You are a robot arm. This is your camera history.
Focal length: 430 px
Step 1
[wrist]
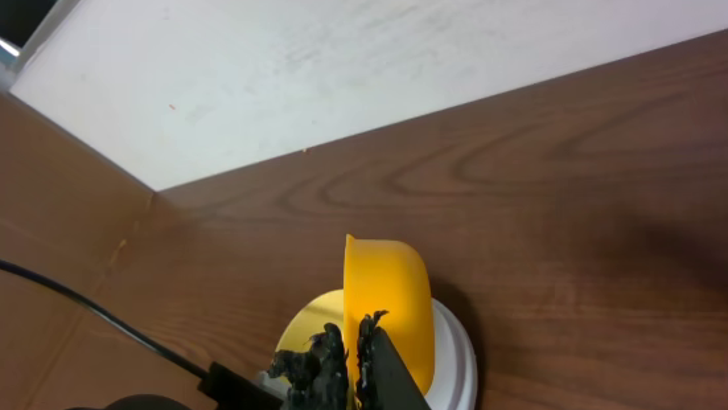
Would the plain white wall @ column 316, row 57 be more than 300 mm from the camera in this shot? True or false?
True.

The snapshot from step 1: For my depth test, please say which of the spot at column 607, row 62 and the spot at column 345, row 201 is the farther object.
spot at column 345, row 201

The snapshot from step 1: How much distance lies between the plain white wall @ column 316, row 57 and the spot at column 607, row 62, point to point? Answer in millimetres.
320

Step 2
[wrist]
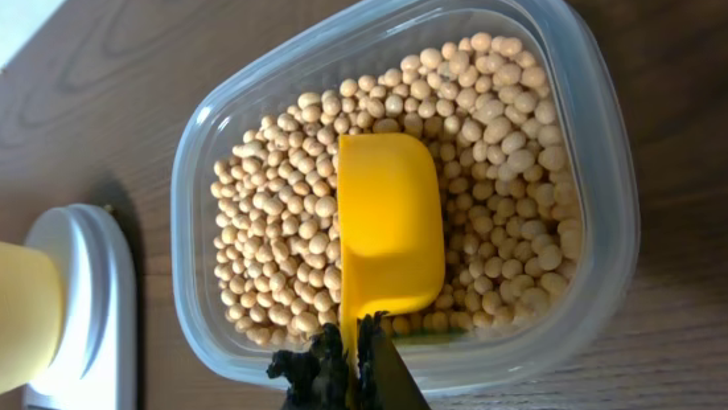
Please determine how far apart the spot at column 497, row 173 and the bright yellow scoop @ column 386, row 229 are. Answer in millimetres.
40

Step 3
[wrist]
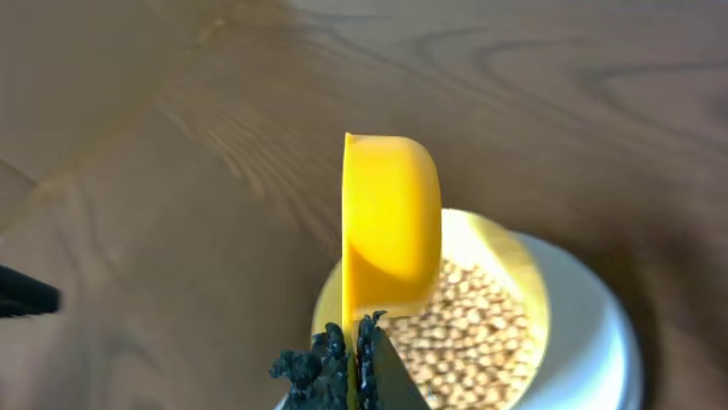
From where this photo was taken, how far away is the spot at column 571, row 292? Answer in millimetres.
228

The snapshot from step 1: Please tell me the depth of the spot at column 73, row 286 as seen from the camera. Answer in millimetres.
851

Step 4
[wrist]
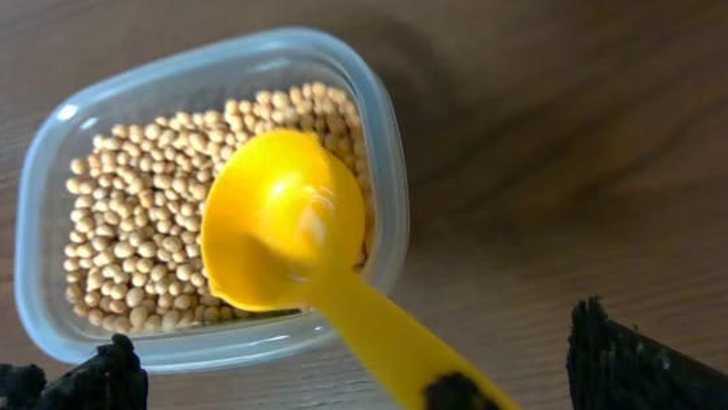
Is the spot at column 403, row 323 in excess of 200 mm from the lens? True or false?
False.

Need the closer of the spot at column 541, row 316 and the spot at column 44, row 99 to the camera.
spot at column 541, row 316

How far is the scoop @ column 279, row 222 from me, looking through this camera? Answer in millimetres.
173

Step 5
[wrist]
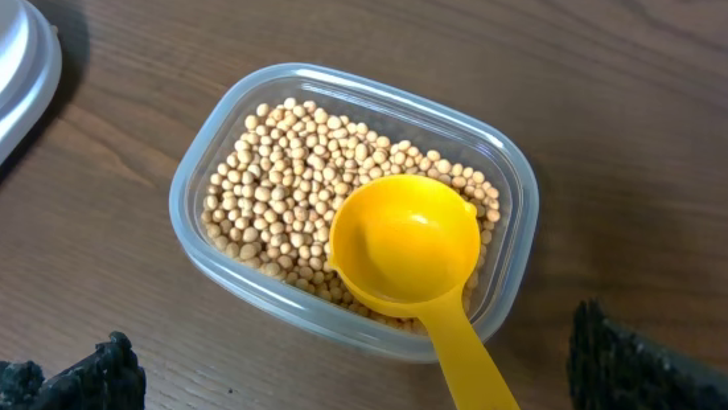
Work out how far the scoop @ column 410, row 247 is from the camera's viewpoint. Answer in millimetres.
214

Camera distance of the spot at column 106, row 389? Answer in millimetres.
78

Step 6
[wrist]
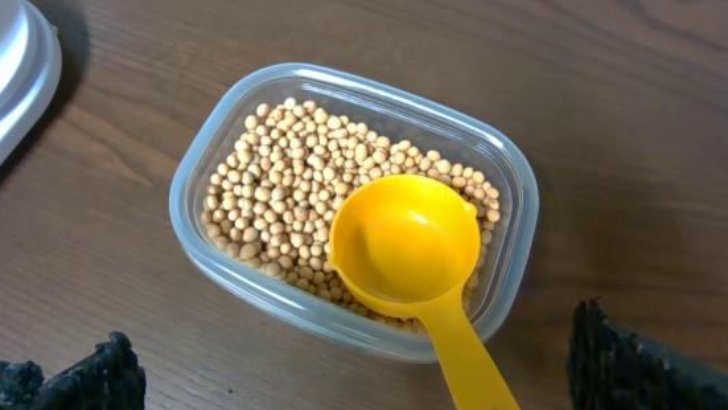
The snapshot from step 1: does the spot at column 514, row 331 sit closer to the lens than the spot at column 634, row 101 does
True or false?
True.

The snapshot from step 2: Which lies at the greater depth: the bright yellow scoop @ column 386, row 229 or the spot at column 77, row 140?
spot at column 77, row 140

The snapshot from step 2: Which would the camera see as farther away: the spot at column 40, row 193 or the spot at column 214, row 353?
spot at column 40, row 193

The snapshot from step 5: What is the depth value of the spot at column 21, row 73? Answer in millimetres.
261

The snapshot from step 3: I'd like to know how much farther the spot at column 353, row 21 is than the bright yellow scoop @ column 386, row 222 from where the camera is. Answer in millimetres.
496

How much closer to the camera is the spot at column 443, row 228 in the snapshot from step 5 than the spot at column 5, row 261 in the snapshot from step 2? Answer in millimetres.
66

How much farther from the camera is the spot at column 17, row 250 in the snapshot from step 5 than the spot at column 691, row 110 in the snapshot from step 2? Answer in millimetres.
96

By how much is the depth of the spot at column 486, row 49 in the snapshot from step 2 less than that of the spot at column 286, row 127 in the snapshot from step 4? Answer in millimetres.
46

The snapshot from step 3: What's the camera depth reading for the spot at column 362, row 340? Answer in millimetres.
87

